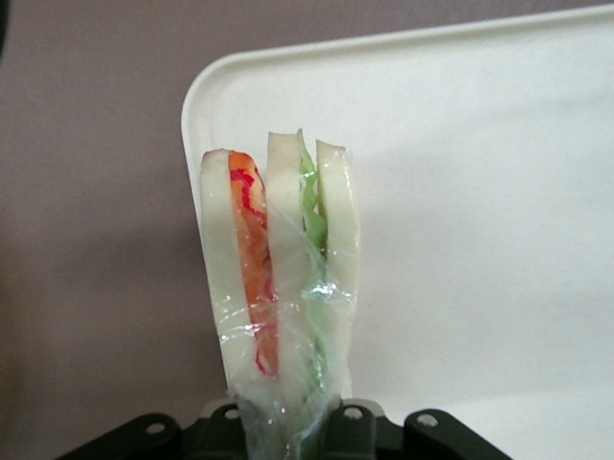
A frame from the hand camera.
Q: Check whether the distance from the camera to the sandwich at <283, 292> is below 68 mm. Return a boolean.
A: false
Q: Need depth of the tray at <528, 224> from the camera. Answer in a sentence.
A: The camera is separated from the tray at <528, 224> by 222 mm.
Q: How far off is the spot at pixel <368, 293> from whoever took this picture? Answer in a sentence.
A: From the look of it, the spot at pixel <368, 293> is 238 mm from the camera.
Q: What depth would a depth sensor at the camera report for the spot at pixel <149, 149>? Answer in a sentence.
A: From the look of it, the spot at pixel <149, 149> is 240 mm from the camera.
